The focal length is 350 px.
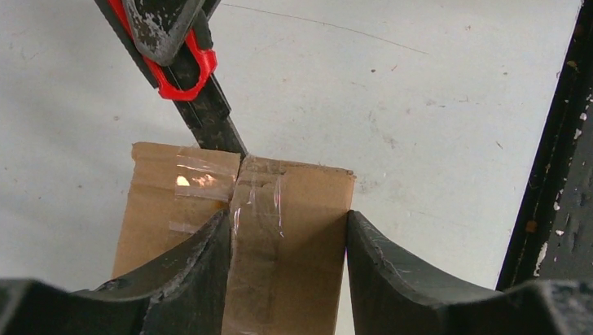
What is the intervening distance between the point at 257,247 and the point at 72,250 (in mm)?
224

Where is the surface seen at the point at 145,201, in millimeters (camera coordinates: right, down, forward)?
(-65, 15, 150)

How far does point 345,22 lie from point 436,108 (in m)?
0.10

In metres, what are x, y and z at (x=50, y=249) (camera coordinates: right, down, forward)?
(-0.205, 0.068, 0.286)

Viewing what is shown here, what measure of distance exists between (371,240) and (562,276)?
206 mm

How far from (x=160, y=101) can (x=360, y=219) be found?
22.6cm

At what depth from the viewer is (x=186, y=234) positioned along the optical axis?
146 millimetres

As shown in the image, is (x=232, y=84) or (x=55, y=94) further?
(x=55, y=94)

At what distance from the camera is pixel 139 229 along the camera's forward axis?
14.8 cm

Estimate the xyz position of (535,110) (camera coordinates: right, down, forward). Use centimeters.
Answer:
(17.4, -4.2, 25.3)

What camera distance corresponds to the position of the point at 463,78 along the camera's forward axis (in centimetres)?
26.4

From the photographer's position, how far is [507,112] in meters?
0.26

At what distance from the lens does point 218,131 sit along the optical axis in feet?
0.50

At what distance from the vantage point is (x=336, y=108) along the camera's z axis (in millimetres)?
273

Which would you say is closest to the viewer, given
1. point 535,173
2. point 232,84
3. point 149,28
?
point 149,28

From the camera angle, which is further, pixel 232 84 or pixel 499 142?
pixel 232 84

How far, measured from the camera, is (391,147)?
26.2cm

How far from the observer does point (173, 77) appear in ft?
0.46

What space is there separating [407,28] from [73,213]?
1.018 ft

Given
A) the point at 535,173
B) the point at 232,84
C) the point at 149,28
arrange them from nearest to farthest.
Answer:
the point at 149,28, the point at 535,173, the point at 232,84

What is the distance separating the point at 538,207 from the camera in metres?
0.24

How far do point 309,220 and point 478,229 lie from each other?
16.3 cm

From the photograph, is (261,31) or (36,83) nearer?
(261,31)
